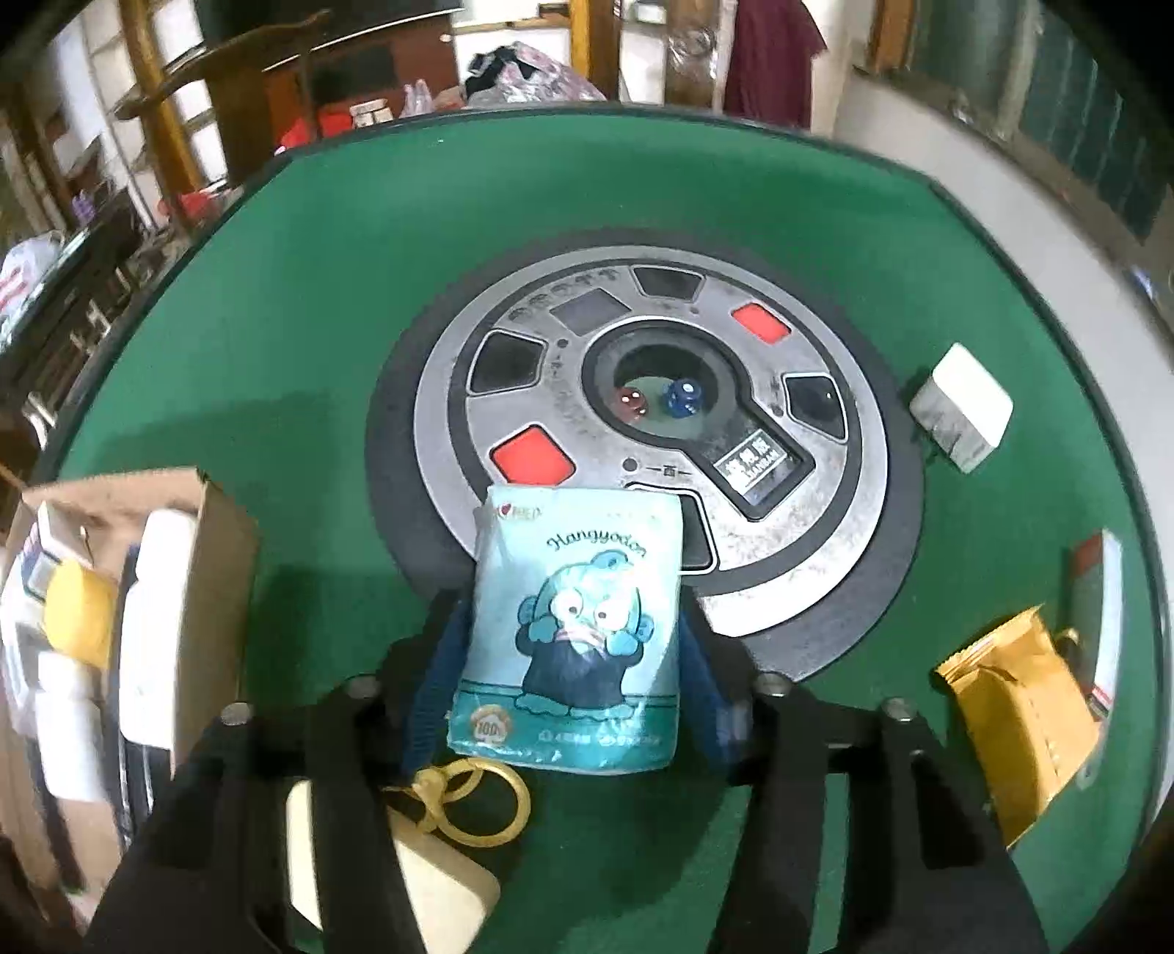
Operator: Let me know whether the pale blue packet @ x=569, y=680 exceeds 0.03 meters in width. Reply YES or NO.
Robot: YES
Operator: Not the pixel distance, the real one: how far is the pale blue packet @ x=569, y=680 from the shallow cardboard box @ x=210, y=577 in metres?
Robot: 0.113
